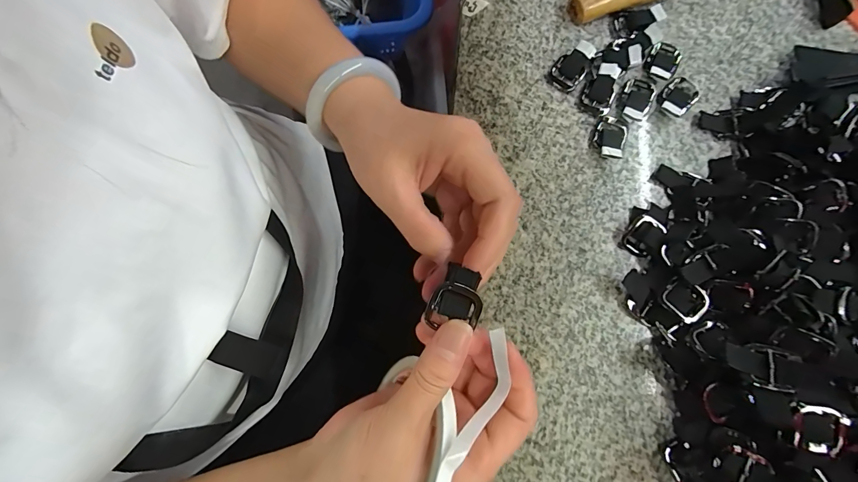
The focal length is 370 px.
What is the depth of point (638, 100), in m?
0.293
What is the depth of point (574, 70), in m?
0.289
